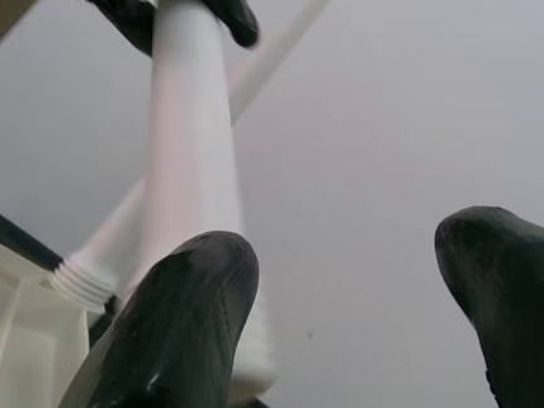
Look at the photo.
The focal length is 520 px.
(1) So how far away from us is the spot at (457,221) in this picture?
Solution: About 10 cm.
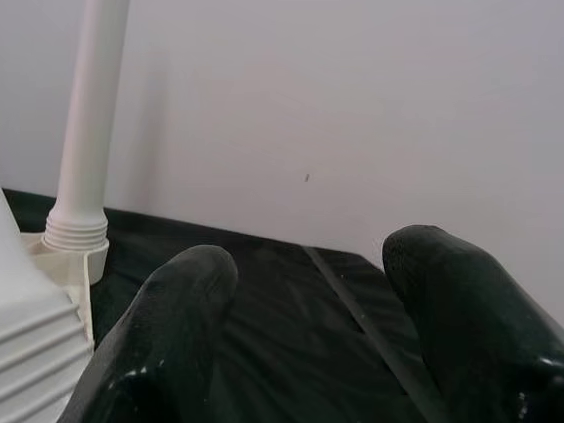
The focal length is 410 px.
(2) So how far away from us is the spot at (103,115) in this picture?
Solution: About 36 cm.
